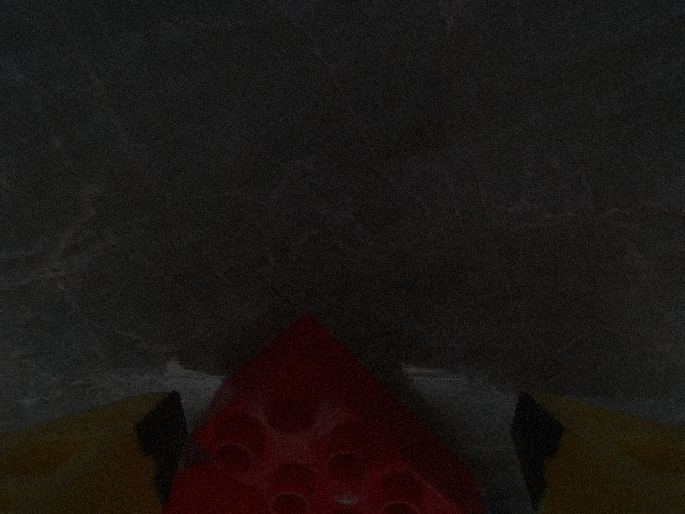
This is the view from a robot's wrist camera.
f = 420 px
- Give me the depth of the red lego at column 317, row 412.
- About 83 mm
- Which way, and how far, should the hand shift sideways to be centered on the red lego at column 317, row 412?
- Left: 6 mm
